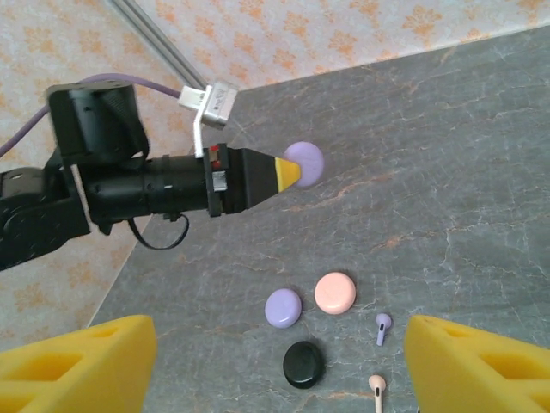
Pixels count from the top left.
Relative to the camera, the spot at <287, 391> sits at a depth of 378 millimeters.
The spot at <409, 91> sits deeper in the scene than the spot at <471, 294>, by 191 millimeters.
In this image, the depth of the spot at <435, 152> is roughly 437 millimeters.
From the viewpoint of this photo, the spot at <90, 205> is 290 millimeters away.
